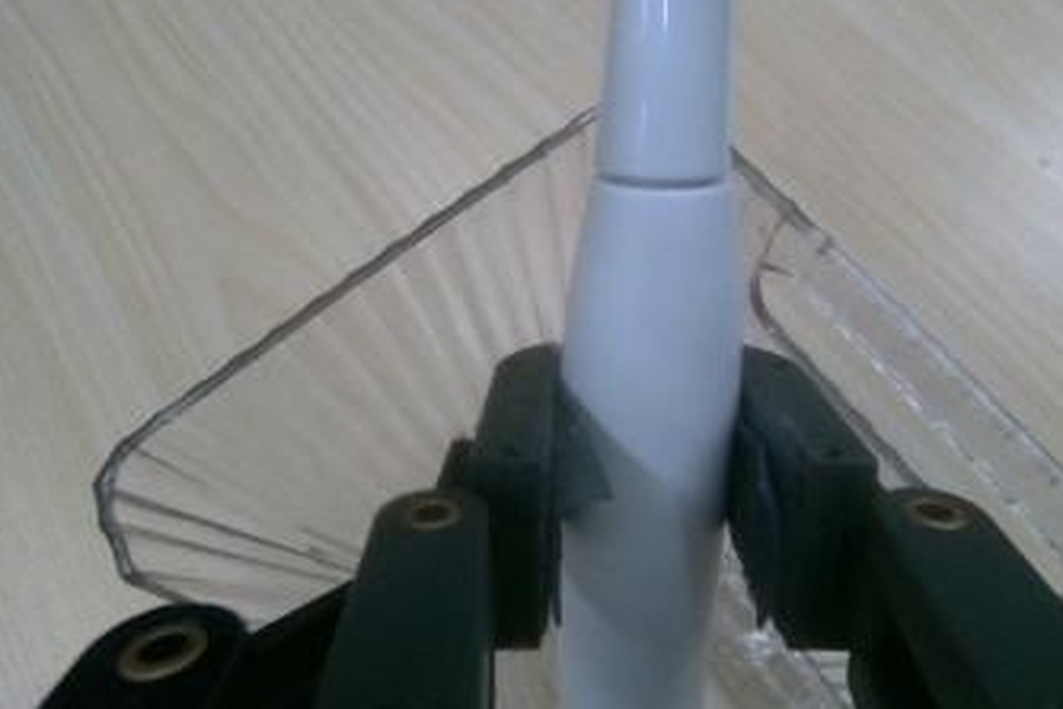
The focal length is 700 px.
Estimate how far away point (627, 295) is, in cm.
8.2
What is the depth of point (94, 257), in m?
0.23
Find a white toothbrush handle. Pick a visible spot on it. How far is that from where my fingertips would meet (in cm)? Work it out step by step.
Where the fingertips would meet: at (631, 394), depth ≈ 11.2 cm
White toothbrush handle: at (652, 320), depth ≈ 8.2 cm
Ahead = object depth − fingertip depth = 8.2 − 11.2 = -3.0 cm
Right of the fingertips ≈ 0.0 cm
Down from the fingertips ≈ -1.0 cm
Distance = √(ahead² + right² + down²) = √((-3.0)² + 0.0² + (-1.0)²) = 3.2 cm
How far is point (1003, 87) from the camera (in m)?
0.24
